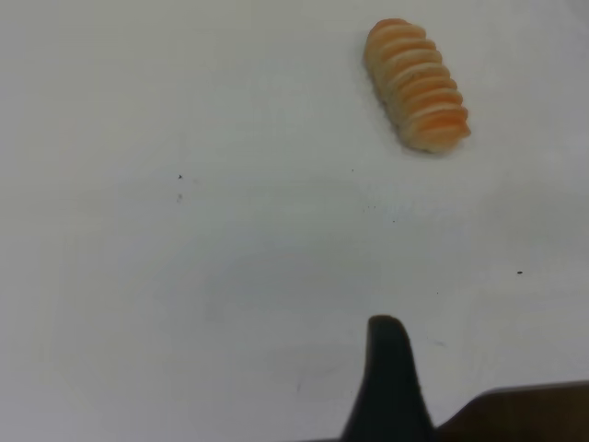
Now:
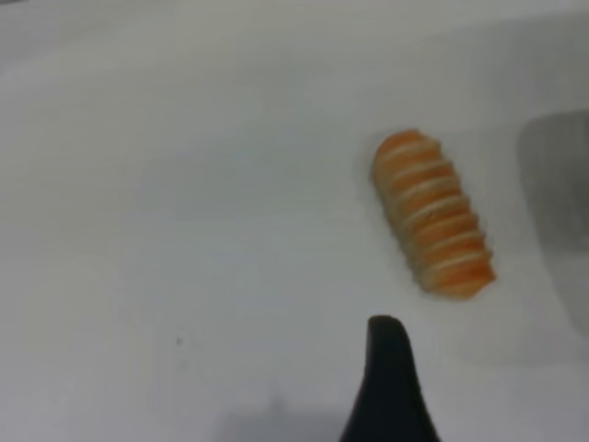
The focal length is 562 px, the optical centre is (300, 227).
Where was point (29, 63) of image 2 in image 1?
out of view
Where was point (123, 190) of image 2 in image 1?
[141, 63]
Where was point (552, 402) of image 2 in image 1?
[520, 239]
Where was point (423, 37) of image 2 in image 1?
out of view
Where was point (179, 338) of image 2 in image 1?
[181, 177]
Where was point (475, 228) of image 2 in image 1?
[453, 88]
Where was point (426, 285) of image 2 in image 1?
[407, 137]
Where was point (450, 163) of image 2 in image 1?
[432, 43]
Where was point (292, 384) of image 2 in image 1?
[282, 217]
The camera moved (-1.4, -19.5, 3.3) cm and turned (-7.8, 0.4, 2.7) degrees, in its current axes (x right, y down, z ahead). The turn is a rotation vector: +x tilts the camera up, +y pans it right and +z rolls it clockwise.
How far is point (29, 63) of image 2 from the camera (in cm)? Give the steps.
Match in image 1: out of view, so can't triangulate
Estimated depth ≈ 54.4 cm
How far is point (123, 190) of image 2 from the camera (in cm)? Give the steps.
Match in image 1: (141, 63)
Lens distortion: small
Corrected for the turn = (141, 63) rotated by (7.8, -0.4, -2.7) degrees = (119, -16)
Disparity in y = -16 - 190 = -206 px
Pixels from centre = -16 - 227 = -243 px
Depth = (focal length × move down - pixels from centre × move ahead) / disparity = (562 × (-19.5) - (-243) × 3.3) / (-206) = (-10959 - (-801.9)) / (-206) = -10157.1 / (-206) = 49.3 cm
